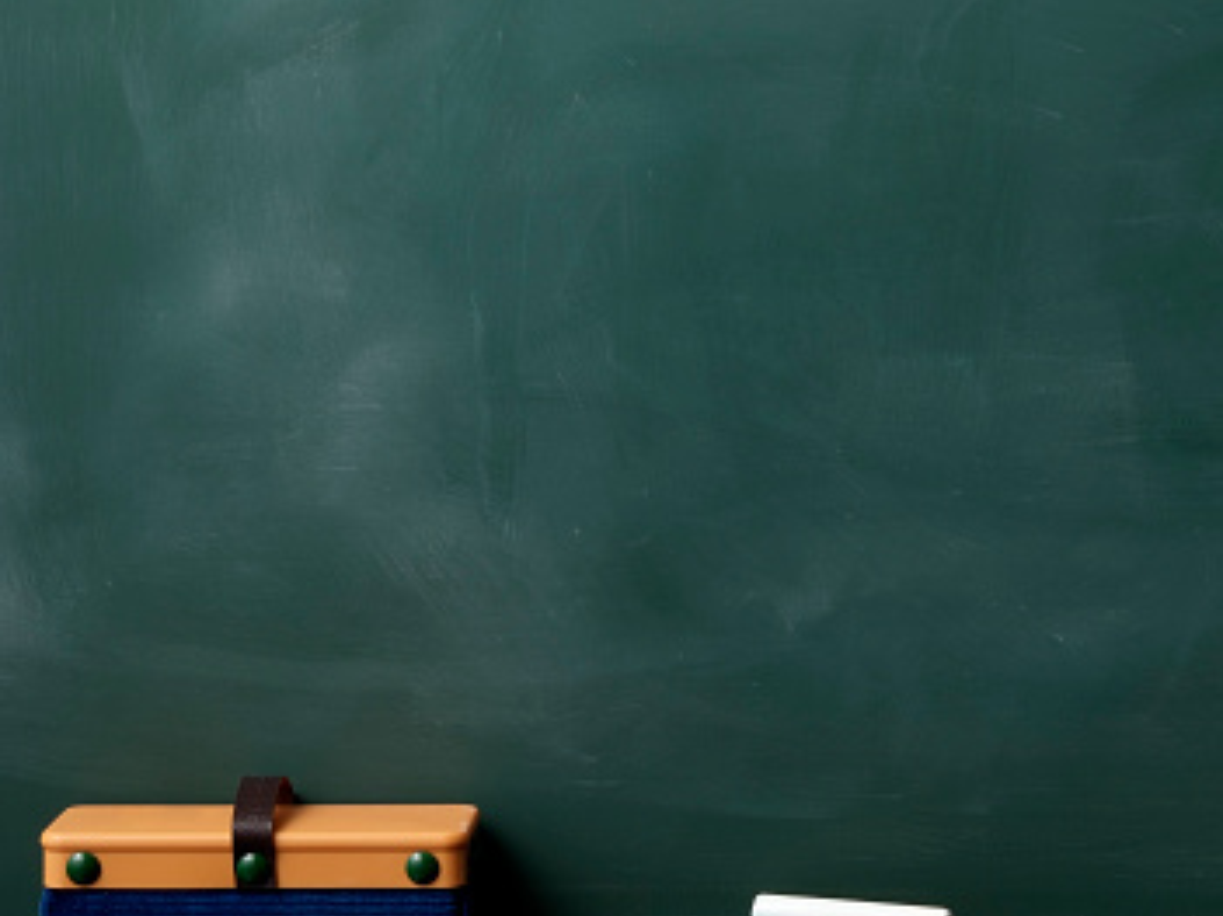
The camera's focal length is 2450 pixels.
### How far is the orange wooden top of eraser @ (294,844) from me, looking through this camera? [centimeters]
83.2 cm.

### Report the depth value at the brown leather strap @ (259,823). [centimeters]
83.2 cm.

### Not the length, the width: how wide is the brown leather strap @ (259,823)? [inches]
0.5 in.

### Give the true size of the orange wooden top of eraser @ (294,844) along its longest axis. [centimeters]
14.3 cm.

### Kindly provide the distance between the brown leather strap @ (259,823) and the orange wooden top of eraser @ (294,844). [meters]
0.014 m.

